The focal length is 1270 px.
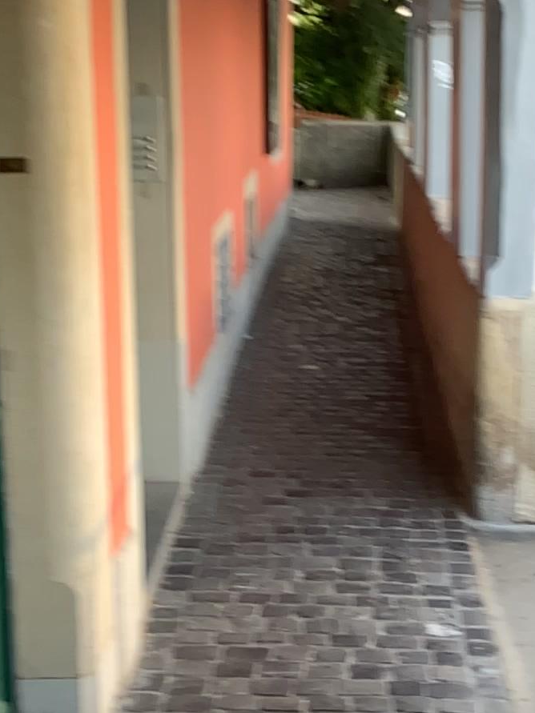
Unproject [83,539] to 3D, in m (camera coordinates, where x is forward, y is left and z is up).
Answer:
(2.95, 0.42, -0.42)

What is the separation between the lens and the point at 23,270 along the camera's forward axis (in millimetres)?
2634

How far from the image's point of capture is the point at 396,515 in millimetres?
4285

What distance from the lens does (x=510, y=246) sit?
3.97 meters

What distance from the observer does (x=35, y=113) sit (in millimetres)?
2563

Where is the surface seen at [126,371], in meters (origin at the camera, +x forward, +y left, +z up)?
(3.84, 0.43, -0.05)

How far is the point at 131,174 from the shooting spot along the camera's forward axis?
4.09 metres

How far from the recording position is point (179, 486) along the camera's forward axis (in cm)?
448

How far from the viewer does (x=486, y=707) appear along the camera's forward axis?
298cm

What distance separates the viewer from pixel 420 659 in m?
3.23

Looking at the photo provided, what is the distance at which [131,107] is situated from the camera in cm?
408
